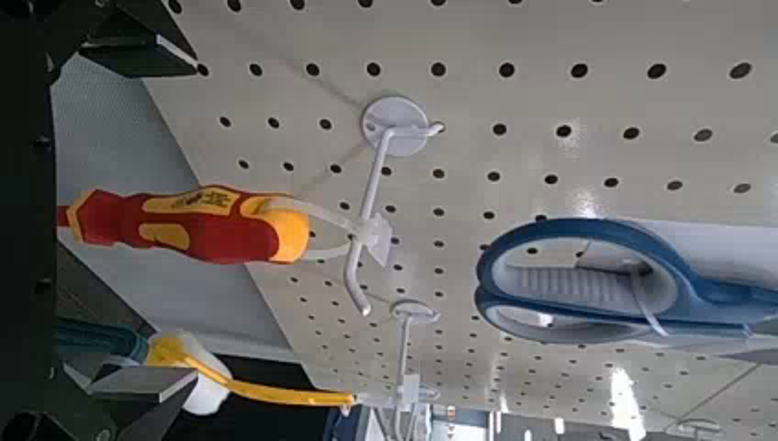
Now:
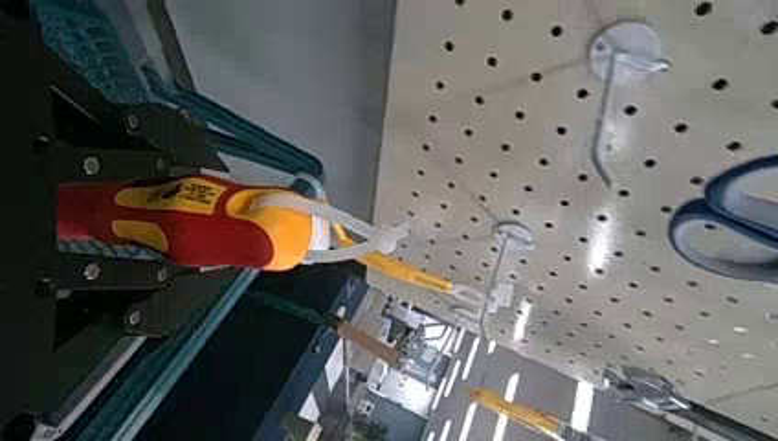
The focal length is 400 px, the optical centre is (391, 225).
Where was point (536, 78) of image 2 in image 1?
[336, 169]
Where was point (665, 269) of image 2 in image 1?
hidden
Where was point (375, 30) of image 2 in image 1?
hidden
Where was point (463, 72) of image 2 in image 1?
[270, 183]
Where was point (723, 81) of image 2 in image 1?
[502, 125]
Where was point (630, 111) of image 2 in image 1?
[439, 174]
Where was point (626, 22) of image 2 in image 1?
[380, 99]
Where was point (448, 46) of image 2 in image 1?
[244, 163]
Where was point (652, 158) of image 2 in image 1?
[487, 210]
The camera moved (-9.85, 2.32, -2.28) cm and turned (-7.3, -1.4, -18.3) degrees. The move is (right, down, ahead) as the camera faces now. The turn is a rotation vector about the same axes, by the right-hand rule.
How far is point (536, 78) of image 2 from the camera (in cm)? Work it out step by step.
Match in image 1: (336, 169)
Lens distortion: small
Without the rotation = (336, 169) rotated by (7.3, 1.4, 18.3) degrees = (373, 103)
Shift in x = 373 - 536 = -163 px
Pixels from centre = 373 - 391 = -18 px
Depth = (focal length * move right - pixels from centre * move ahead) / shift = (400 * (-9.85) - (-18) * (-2.28)) / (-163) = (-3940 - 41.04) / (-163) = -3981.04 / (-163) = 24.4 cm
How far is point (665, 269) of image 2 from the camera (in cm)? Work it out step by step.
Match in image 1: hidden, so can't triangulate
Estimated depth ≈ 30.7 cm
